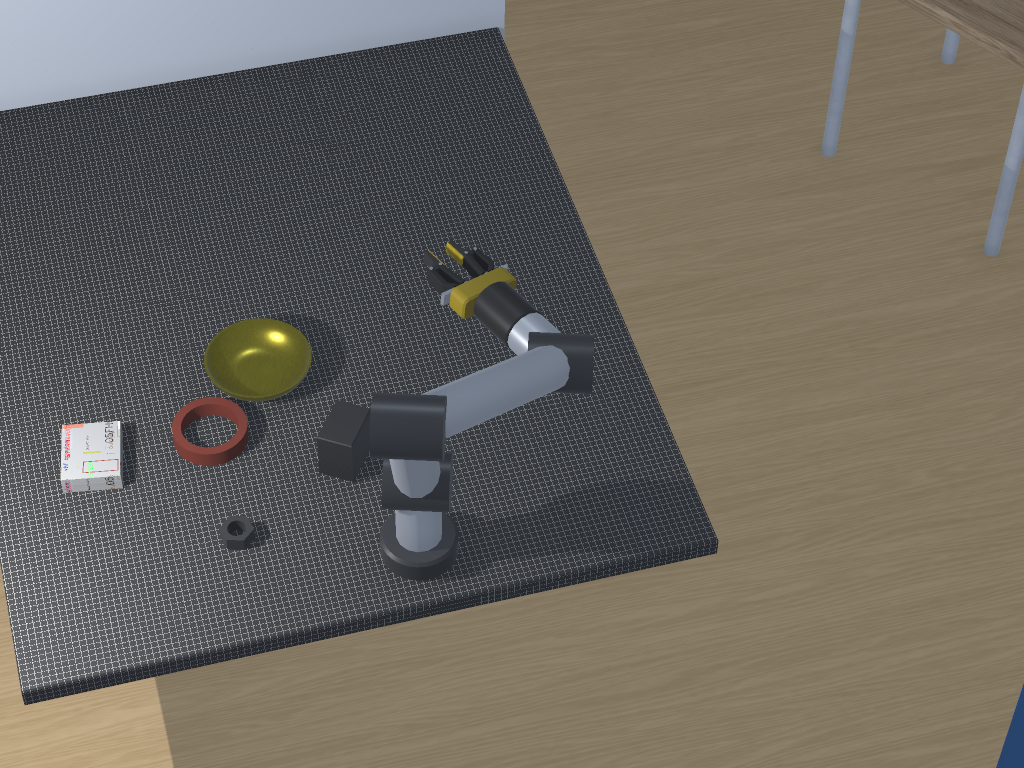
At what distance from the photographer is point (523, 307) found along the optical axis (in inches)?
112.31

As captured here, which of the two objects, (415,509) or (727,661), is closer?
(415,509)

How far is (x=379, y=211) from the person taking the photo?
3281 millimetres

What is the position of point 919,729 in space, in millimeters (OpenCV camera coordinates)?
(622, 528, 3433)

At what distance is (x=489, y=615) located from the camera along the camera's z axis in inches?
140.28

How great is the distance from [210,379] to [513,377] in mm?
519

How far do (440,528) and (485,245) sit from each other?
567 mm

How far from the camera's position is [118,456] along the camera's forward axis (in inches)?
115.39

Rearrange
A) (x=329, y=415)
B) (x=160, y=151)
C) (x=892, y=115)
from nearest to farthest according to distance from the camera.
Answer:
(x=329, y=415) → (x=160, y=151) → (x=892, y=115)

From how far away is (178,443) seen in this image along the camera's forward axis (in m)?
2.952

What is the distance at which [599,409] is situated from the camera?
3034 millimetres

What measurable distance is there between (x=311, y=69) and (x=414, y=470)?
1.070 m

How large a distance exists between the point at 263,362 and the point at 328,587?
392 millimetres

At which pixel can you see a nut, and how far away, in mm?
(235, 526), 2881 mm

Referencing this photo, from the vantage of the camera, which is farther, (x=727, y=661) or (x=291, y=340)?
(x=727, y=661)

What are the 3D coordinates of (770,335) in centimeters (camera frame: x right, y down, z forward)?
(45.7, -8.6, 397.4)

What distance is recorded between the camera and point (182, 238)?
10.624 feet

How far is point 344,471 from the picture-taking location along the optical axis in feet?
9.616

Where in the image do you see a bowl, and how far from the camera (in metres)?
(258,359), 3.079 metres
